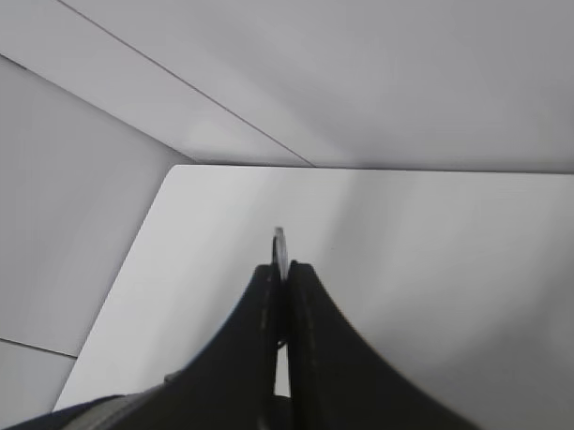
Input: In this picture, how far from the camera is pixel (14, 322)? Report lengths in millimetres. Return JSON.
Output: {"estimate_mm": 692}
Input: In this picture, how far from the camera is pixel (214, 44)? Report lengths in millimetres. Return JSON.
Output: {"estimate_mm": 253}
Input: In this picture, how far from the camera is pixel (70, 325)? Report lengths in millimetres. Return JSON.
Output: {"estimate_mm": 736}
